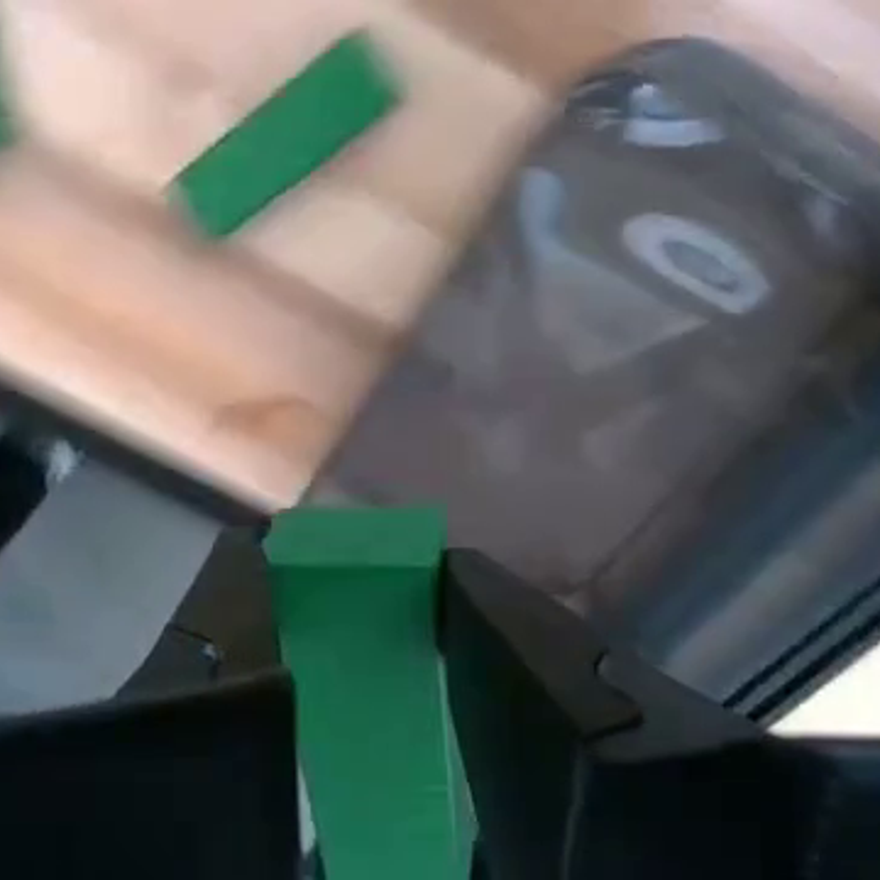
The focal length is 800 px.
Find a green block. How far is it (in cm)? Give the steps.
Location: (338, 96)
Edge pixels: (190, 215), (380, 62)
Size in the image = √((380 − 190)² + (215 − 62)²) = 244 px
Physical size ≈ 7.5 cm
Distance from the camera = focal length × physical size ÷ size in the image = 800 × 7.5 ÷ 244 = 24.6 cm
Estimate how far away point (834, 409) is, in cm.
26.7
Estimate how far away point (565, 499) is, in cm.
30.1
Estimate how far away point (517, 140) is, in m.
0.241
